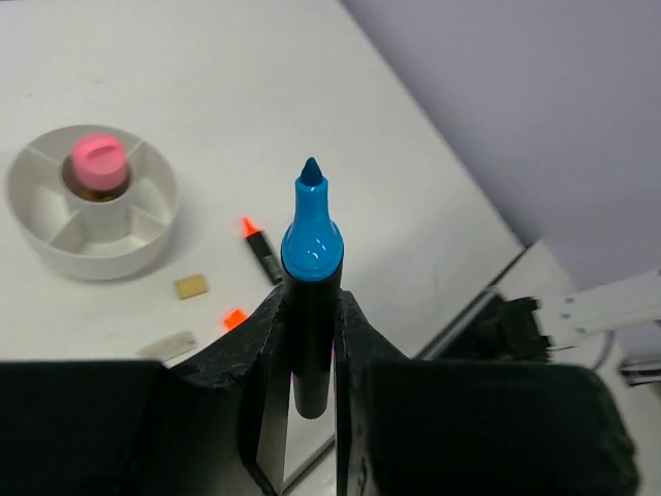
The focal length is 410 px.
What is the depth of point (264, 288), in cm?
52.7
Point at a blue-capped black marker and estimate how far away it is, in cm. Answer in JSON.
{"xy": [313, 245], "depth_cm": 10.5}
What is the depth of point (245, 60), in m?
0.662
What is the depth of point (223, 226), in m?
0.535
